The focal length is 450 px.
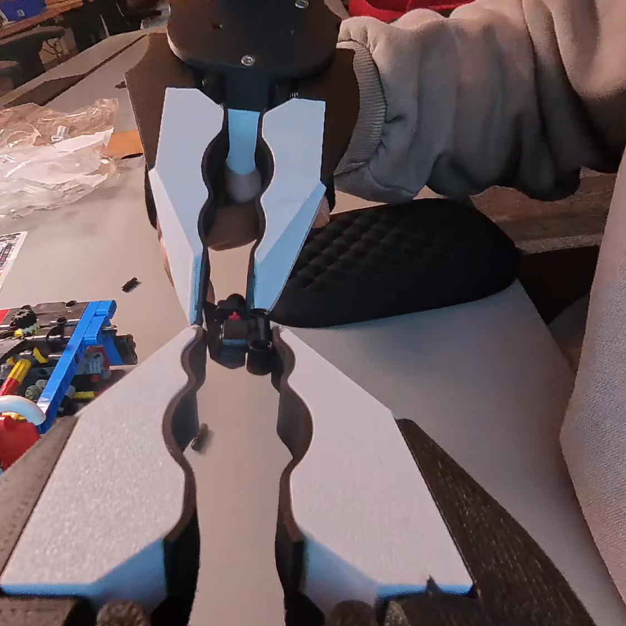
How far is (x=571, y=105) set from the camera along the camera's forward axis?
32.3cm

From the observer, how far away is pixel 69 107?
78.1 cm

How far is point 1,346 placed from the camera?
0.21 meters

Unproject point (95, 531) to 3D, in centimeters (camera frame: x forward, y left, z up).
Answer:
(6.2, 3.4, -3.5)

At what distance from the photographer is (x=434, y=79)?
0.30 metres

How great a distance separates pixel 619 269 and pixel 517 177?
170mm

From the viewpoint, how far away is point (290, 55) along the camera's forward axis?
0.660 ft

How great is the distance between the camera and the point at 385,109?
0.968 ft

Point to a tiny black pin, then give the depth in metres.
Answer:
(131, 284), 0.365 metres

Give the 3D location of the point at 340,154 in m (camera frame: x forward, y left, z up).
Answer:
(0.188, -0.008, 0.059)

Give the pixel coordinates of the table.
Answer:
[429, 418]

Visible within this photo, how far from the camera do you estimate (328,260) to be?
0.34 metres

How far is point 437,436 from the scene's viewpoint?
235 mm
